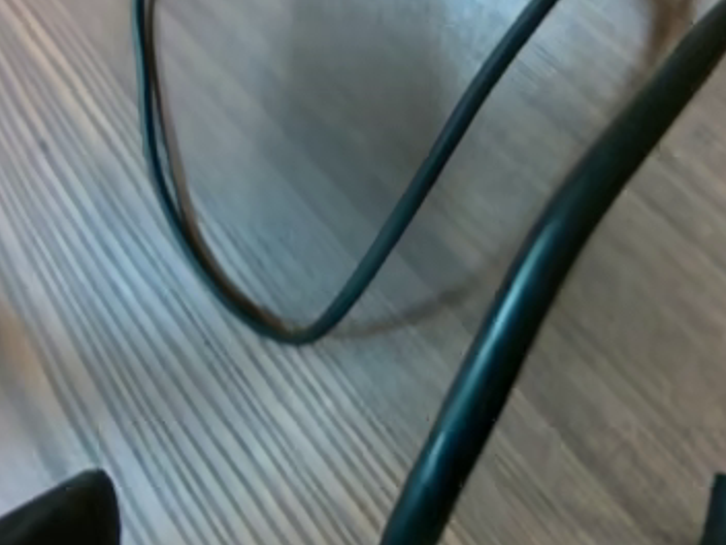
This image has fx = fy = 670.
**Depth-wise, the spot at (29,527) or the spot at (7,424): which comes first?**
spot at (29,527)

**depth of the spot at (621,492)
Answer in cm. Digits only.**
18.1

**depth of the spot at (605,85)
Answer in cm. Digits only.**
19.0

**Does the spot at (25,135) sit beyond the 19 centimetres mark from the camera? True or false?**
True.

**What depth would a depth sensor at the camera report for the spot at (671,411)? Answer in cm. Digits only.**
17.5

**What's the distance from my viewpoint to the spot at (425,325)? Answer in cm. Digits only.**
21.5

